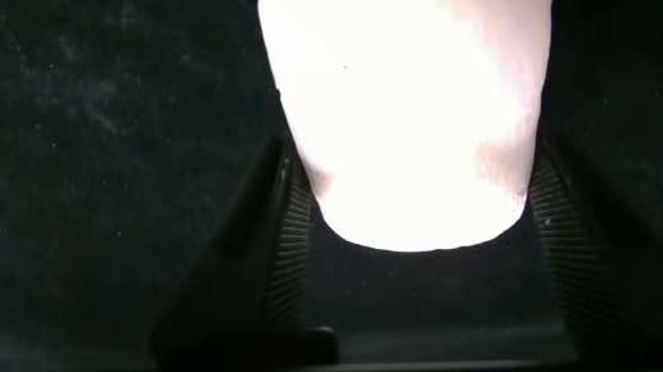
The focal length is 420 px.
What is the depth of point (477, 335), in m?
0.21
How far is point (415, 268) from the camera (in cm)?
17.1
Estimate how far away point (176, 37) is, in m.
0.10
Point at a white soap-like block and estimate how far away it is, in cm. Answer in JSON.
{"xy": [406, 26], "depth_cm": 8.3}
